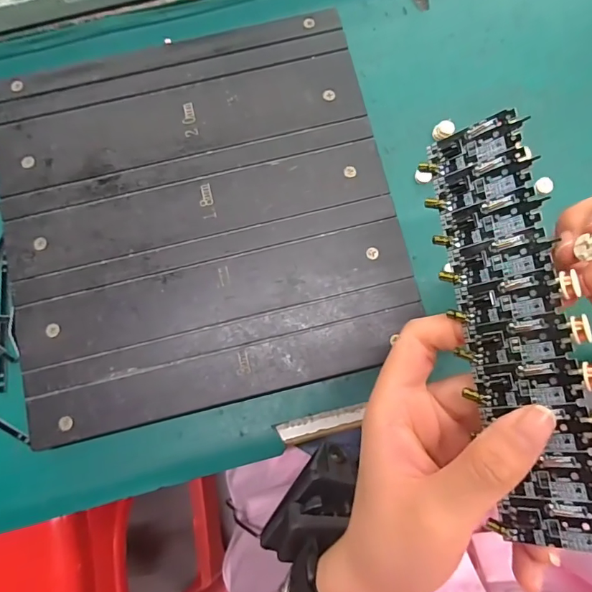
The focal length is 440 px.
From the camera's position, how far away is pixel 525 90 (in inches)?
10.94

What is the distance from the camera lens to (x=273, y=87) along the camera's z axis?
0.897 ft

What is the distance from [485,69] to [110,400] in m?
0.313

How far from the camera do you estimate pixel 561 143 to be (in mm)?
271

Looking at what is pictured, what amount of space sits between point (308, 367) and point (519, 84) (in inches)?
9.13

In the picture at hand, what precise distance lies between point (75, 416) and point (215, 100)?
20.3 centimetres

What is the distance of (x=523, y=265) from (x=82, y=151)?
0.257m

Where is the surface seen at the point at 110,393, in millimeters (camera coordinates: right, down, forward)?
(-102, 54, 250)

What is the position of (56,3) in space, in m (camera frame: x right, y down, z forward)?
(-0.148, -0.182, 0.282)

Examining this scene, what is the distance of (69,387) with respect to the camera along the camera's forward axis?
25.1cm

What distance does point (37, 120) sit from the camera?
0.921ft

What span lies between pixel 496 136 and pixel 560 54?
188 mm

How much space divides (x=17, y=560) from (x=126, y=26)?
0.544 meters

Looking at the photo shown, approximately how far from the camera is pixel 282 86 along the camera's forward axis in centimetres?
27.4

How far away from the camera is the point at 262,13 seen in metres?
0.305

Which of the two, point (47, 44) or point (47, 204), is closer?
point (47, 204)

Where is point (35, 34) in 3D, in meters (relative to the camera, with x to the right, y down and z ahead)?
(-0.176, -0.178, 0.308)

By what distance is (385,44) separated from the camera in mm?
294

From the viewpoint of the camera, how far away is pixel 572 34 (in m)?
0.286

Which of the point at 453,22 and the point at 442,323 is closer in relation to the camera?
the point at 442,323

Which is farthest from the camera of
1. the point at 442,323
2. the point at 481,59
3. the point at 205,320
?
the point at 481,59

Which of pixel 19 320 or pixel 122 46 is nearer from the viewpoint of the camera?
pixel 19 320

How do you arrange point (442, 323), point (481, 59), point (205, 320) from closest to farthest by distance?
point (442, 323) < point (205, 320) < point (481, 59)
